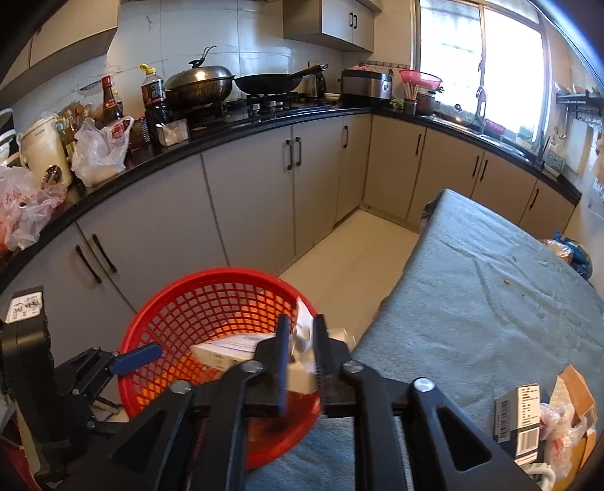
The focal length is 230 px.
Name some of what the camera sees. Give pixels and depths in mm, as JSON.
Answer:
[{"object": "grey-clothed table", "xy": [490, 295], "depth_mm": 218}]

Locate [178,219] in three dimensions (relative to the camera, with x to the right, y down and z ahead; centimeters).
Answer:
(-34.6, -12.0, 60.1)

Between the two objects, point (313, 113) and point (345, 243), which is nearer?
point (313, 113)

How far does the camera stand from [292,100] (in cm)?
95.2

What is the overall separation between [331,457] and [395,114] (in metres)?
1.508

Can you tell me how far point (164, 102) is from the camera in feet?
1.646

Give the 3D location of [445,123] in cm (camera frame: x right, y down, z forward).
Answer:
(89.0, -82.5, 99.6)

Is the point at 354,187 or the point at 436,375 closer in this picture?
the point at 436,375

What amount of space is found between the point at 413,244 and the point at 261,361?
4.980 ft

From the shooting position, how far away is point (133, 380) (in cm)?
16.3

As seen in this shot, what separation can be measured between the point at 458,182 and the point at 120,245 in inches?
62.10

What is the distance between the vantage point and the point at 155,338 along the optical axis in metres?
0.219

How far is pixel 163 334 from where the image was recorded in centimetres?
23.0

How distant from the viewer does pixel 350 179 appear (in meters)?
1.339

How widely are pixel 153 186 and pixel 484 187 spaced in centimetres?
152.6

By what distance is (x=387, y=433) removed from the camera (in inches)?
1.76

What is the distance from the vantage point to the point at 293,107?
2.884 ft

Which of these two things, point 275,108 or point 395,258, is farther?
point 395,258
